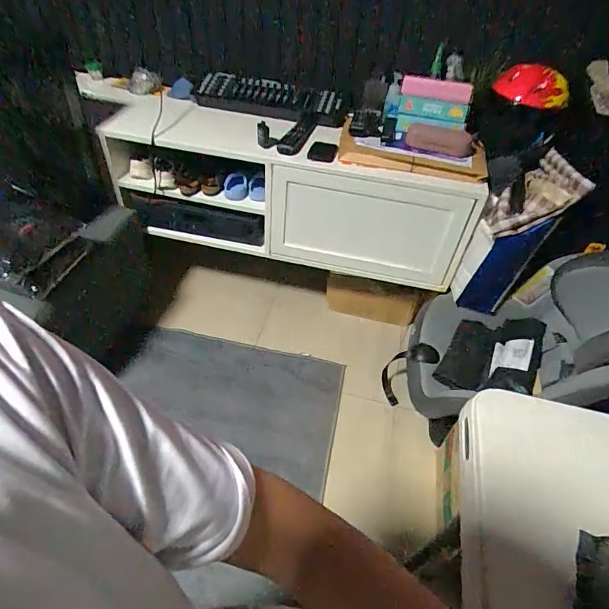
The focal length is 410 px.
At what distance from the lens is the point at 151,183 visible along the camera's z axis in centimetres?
125.2

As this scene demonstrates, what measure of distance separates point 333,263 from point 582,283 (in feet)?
2.266

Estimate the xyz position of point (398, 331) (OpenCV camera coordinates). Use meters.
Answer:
(0.356, 0.104, 1.574)

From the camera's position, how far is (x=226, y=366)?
1.404 meters

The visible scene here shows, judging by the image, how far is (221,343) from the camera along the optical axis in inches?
57.65

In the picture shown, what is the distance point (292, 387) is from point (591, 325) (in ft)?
2.843

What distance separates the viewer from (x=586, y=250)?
3.697ft

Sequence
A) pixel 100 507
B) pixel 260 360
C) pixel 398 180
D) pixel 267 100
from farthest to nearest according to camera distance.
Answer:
pixel 260 360 > pixel 267 100 > pixel 398 180 > pixel 100 507

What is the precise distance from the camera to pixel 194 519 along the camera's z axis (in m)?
0.274

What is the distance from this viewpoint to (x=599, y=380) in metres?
0.905

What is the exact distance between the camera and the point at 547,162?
3.568 feet

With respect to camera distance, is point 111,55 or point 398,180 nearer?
point 398,180

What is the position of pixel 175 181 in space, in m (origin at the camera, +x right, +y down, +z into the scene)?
(-0.383, -0.366, 1.233)

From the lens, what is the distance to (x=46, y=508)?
209mm

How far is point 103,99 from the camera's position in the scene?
1319mm

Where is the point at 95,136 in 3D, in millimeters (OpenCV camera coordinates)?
(-595, -478, 1178)

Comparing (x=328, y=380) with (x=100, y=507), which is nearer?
(x=100, y=507)

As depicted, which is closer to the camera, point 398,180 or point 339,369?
point 398,180

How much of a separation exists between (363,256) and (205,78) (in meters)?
0.763

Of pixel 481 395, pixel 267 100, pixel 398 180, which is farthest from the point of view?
pixel 267 100

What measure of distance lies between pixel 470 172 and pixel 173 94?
96.4cm

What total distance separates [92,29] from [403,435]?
1628 millimetres

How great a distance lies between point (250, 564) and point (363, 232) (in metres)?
0.996
